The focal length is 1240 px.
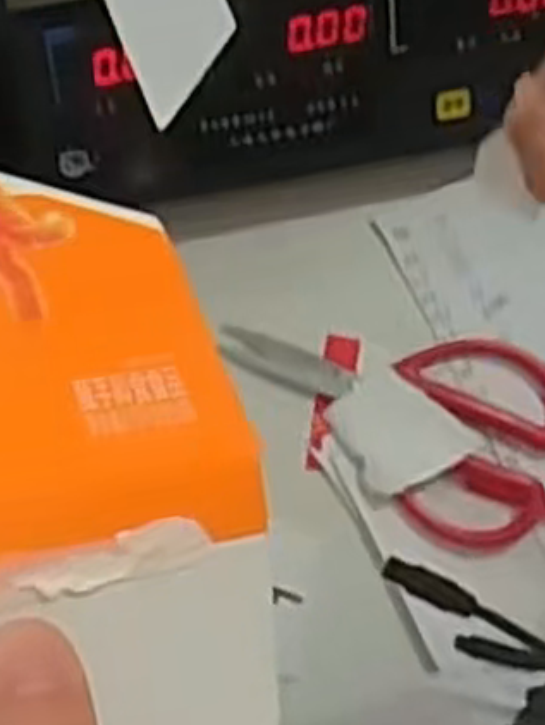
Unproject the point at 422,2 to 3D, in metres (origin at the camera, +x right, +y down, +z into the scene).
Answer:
(0.066, -0.159, 0.538)

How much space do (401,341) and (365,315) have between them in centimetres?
2.1

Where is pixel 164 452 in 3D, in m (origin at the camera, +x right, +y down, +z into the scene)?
(-0.022, 0.018, 0.248)

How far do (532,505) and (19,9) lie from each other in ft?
1.04

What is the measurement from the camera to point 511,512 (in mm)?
582

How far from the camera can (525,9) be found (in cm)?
55.3

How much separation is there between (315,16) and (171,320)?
308mm

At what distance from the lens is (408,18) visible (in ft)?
1.77

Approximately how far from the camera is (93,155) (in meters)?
0.55

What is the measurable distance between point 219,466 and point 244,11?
33.1 cm

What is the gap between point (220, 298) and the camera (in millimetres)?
601

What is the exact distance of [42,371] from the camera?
0.809 feet

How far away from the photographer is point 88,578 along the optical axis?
23.1cm

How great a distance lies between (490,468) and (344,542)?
75mm

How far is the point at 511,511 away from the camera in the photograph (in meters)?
0.58

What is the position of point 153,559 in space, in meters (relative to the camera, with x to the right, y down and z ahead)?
(-0.023, 0.037, 0.239)

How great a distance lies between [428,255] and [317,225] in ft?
0.18

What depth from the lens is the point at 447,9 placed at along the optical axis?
0.54m
